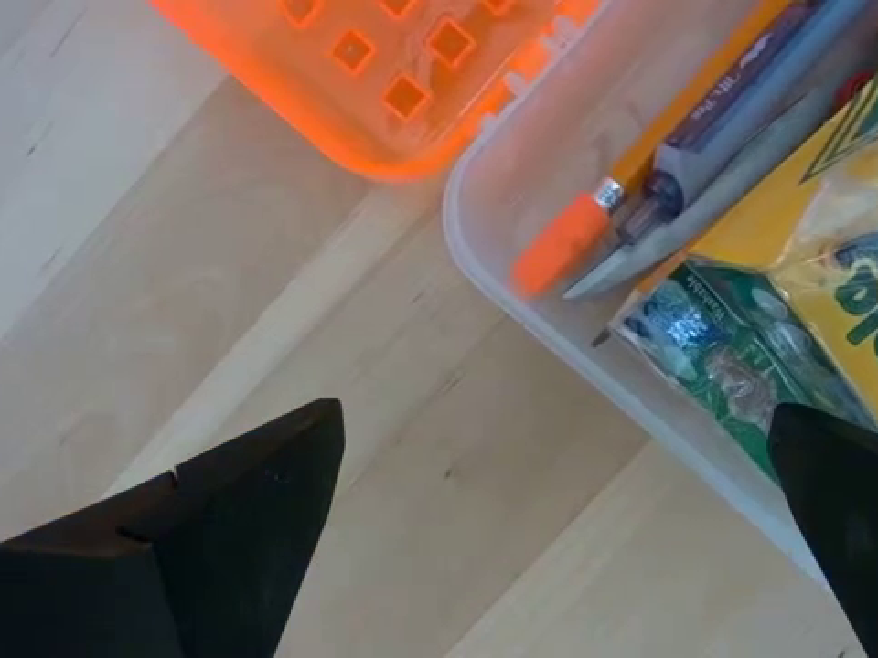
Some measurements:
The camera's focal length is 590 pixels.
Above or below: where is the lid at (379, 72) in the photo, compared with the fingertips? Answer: Above.
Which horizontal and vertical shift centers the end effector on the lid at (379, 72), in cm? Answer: Left: 4.0 centimeters, then up: 6.7 centimeters.
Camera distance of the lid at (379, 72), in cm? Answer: 14.5 centimeters.
